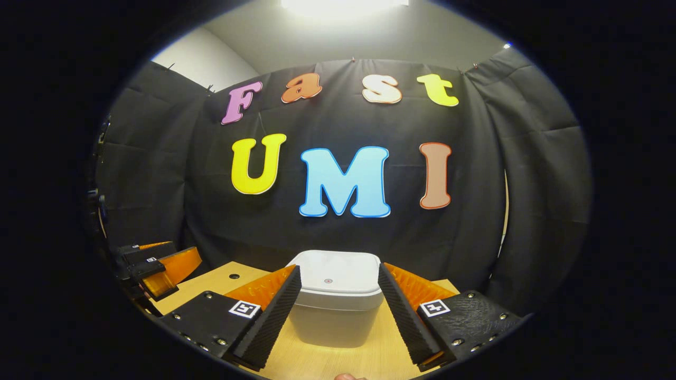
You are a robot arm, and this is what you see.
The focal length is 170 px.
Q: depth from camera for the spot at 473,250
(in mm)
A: The depth is 523 mm.
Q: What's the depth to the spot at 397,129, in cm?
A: I'd say 60.3 cm.
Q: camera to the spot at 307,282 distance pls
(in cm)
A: Close to 25.4 cm.
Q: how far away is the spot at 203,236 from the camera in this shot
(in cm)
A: 74.7 cm, roughly.
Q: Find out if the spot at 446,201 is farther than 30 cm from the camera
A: Yes
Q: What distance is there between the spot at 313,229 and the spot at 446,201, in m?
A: That's roughly 0.566 m.
